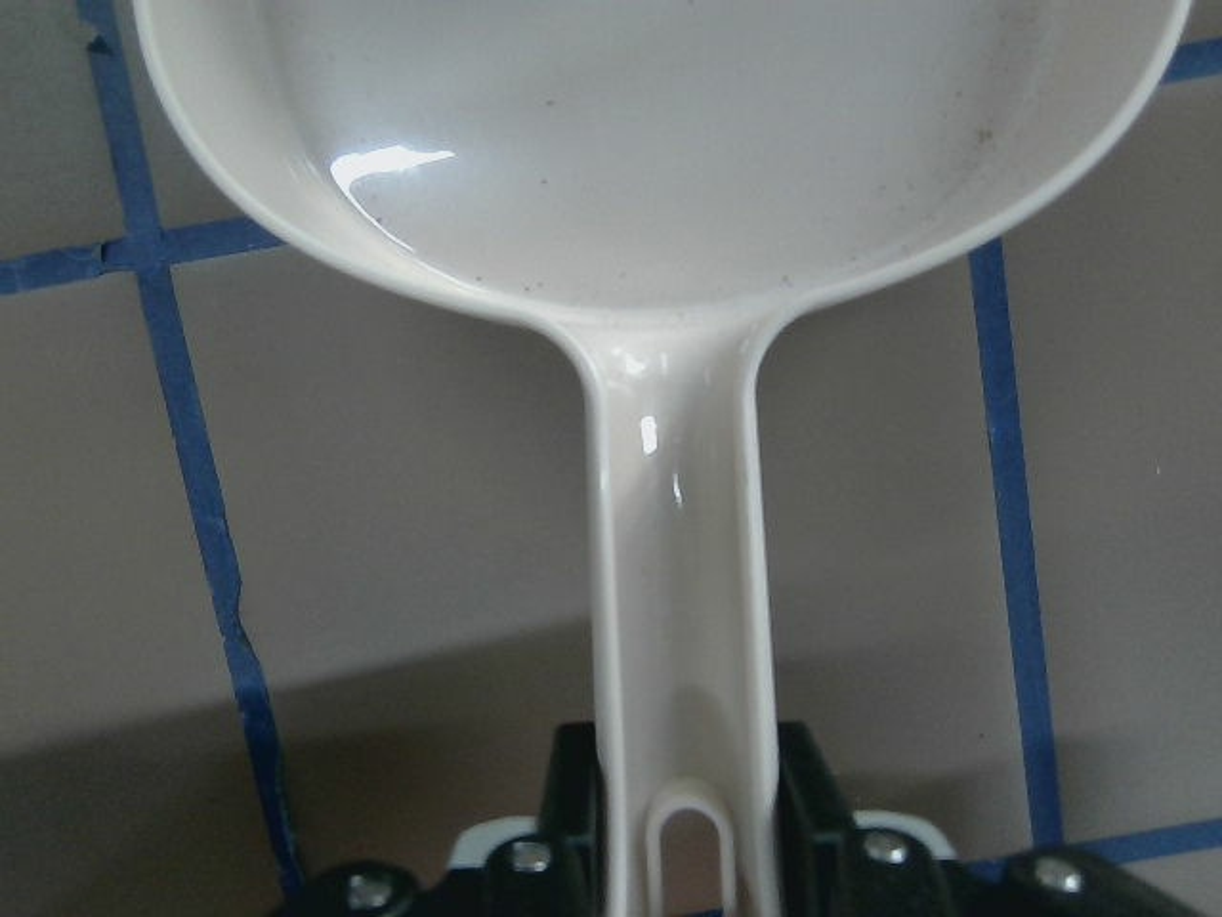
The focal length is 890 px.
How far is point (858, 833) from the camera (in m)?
0.116
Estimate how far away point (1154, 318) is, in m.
0.263
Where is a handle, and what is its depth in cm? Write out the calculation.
Location: (684, 707)
Opposite edges: (664, 329), (690, 809)
Apparent span = sqrt((690 - 664)**2 + (809 - 329)**2) = 481 px
Actual span ~ 7.9 cm
Depth = focal length * actual span / apparent span = 890 * 7.9 / 481 = 14.6 cm
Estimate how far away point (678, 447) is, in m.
0.153
